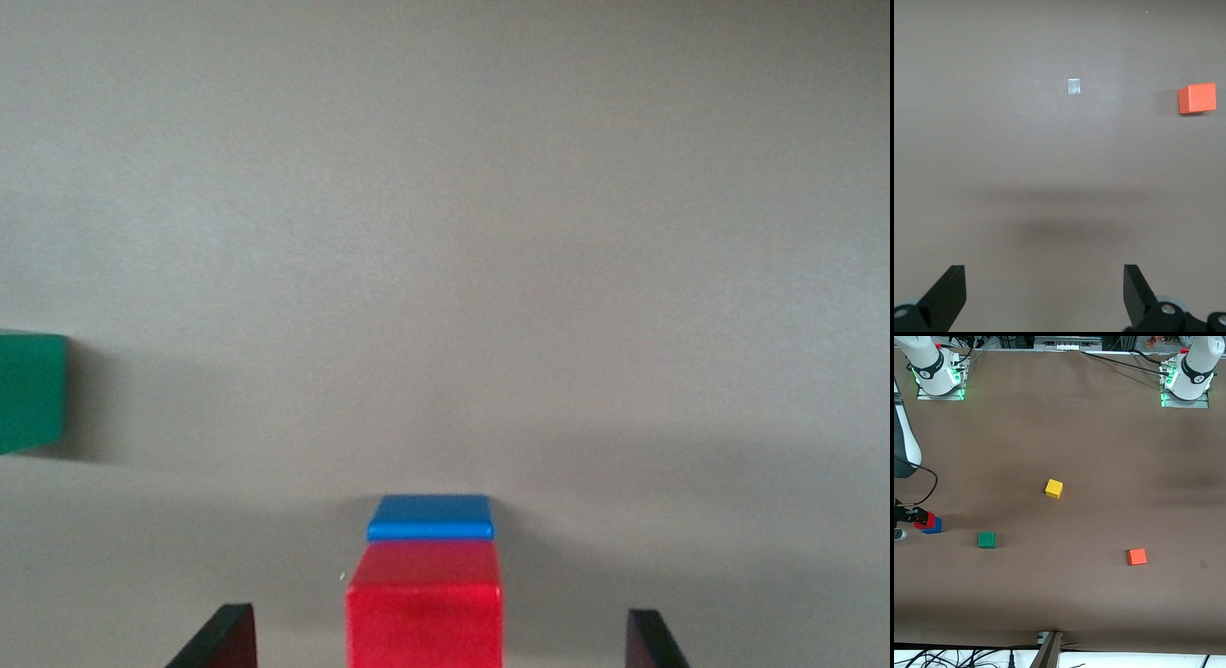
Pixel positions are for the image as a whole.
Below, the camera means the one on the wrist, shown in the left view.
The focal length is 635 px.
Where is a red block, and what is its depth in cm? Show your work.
Location: (425, 632)
Endpoints: (346, 635), (501, 635)
Apparent span = 501 − 346 = 155 px
Physical span ≈ 5.0 cm
Depth = focal length × physical span / apparent span = 635 × 5.0 / 155 = 20.5 cm
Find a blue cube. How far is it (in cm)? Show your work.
Location: (432, 519)
Endpoints: (373, 519), (489, 516)
Apparent span = √((489 − 373)² + (519 − 516)²) = 116 px
Physical span ≈ 4.8 cm
Depth = focal length × physical span / apparent span = 635 × 4.8 / 116 = 26.3 cm
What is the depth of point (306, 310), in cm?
29.0
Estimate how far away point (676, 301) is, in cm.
29.3
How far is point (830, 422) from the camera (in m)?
0.299
